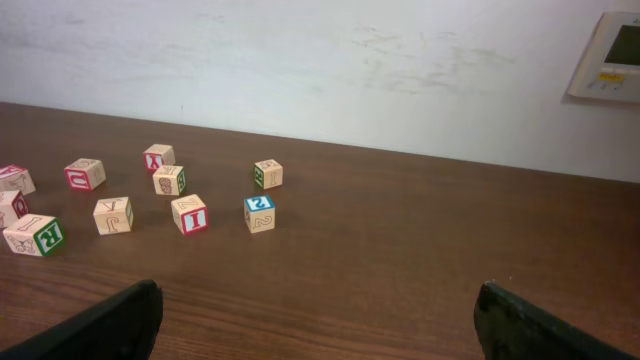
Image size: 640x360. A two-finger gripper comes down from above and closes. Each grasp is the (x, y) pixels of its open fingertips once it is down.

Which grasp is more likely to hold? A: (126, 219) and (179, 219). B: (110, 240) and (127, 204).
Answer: B

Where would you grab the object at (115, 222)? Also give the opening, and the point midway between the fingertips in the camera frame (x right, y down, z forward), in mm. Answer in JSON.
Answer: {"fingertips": [[89, 224], [142, 218]], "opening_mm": 54, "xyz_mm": [-230, 49, 370]}

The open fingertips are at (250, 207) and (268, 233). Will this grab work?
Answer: Yes

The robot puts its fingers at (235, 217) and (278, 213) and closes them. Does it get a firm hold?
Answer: Yes

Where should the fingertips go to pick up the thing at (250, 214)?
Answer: [[237, 224], [279, 215]]

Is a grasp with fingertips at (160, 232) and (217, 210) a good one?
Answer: Yes

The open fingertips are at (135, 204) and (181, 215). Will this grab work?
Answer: No

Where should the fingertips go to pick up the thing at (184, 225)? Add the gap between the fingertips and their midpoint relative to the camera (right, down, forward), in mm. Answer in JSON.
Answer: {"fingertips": [[167, 228], [211, 213]], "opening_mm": 53, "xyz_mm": [-150, 49, 383]}

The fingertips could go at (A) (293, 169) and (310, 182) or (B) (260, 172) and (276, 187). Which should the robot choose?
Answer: B

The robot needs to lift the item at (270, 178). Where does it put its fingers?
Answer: [[247, 187], [292, 176]]

